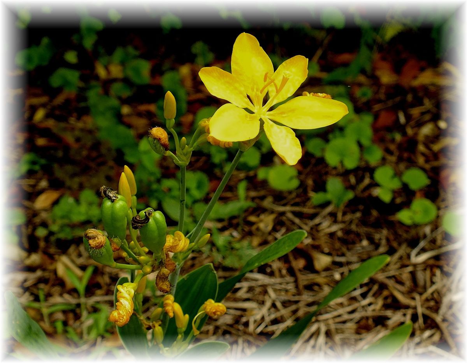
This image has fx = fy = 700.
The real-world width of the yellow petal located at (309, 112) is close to 12 millimeters.
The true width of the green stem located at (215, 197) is 2 millimeters.
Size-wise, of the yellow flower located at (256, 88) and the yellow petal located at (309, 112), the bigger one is the yellow flower.
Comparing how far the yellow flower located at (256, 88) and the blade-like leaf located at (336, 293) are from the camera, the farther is the blade-like leaf.
